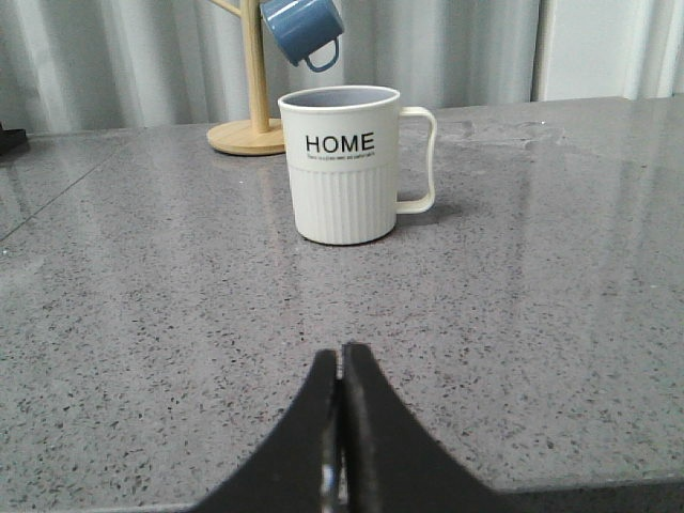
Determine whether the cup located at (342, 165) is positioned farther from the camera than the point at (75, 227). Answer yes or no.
no

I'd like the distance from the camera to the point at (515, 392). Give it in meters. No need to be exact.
approx. 0.22 meters

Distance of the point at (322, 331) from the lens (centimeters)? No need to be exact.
approx. 27 centimeters

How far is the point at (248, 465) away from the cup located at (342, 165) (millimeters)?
approx. 268 millimeters

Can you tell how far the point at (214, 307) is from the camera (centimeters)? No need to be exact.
approx. 30 centimeters

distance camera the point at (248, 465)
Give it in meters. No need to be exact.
approx. 0.07 meters

